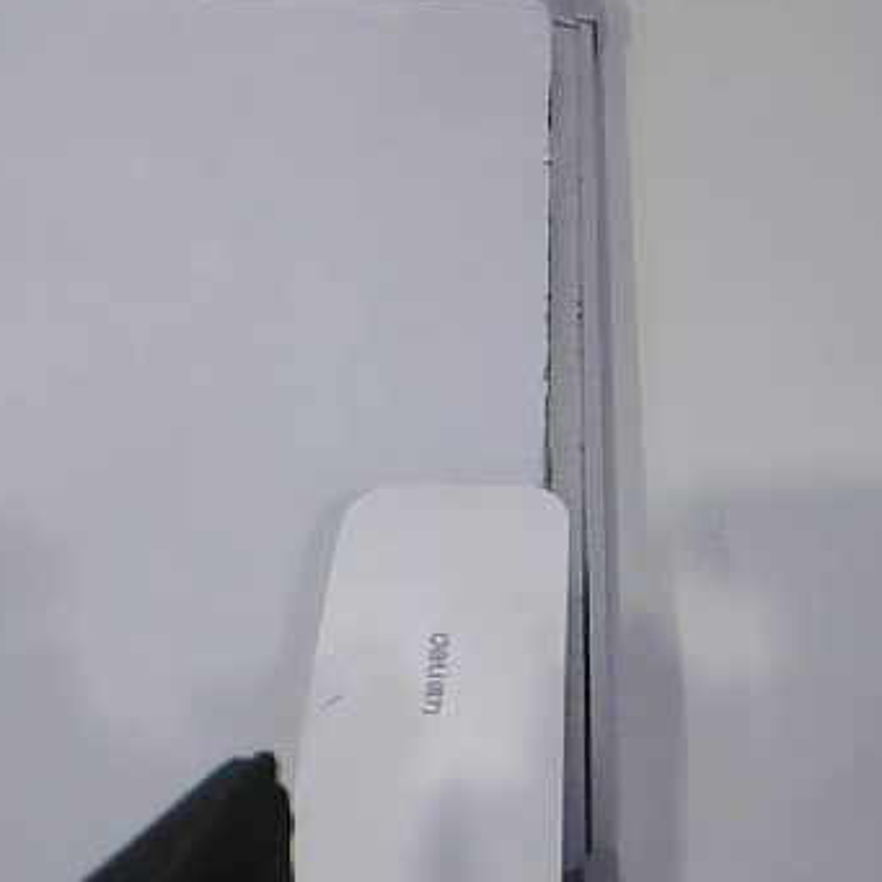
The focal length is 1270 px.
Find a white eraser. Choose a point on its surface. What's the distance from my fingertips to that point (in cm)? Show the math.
Where the fingertips would meet: pixel (599, 832), depth ≈ 12.1 cm
White eraser: pixel (430, 779), depth ≈ 28.6 cm
Ahead = object depth - fingertip depth = 28.6 - 12.1 = 16.5 cm
Right of the fingertips ≈ -4.0 cm
Down from the fingertips ≈ 2.3 cm
Distance = sqrt(ahead^2 + right^2 + down^2) = sqrt(16.5^2 + (-4.0)^2 + 2.3^2) = 17.1 cm
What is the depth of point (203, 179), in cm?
46.1
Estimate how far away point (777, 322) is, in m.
0.432
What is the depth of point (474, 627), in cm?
31.0
